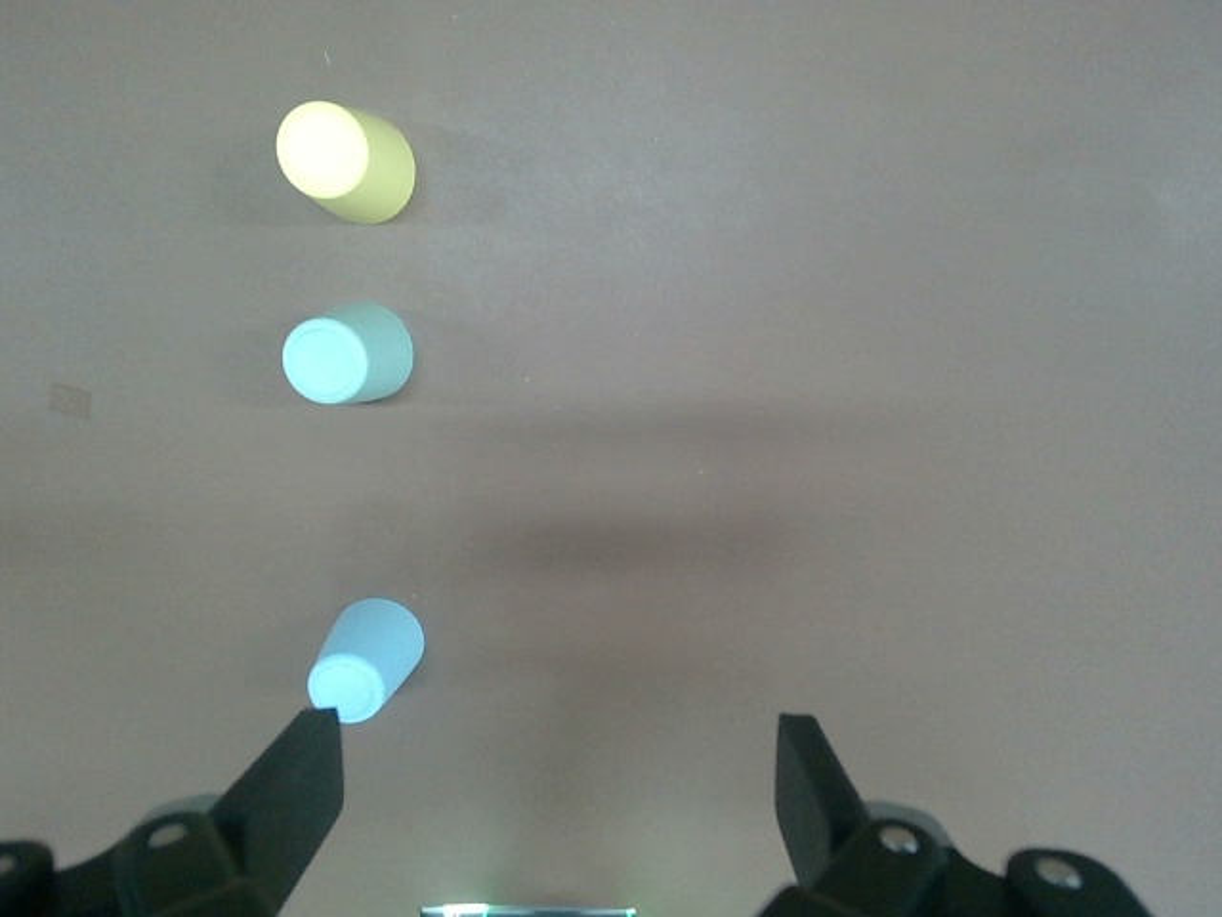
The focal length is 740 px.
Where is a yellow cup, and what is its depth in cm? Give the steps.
Location: (346, 157)
Opposite edges: (281, 128), (411, 193)
Apparent span = √((411 − 281)² + (193 − 128)²) = 145 px
Real span ≈ 9.6 cm
Depth = focal length × real span / apparent span = 740 × 9.6 / 145 = 49.0 cm
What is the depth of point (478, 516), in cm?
59.6
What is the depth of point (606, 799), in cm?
65.9
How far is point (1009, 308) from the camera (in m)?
0.564
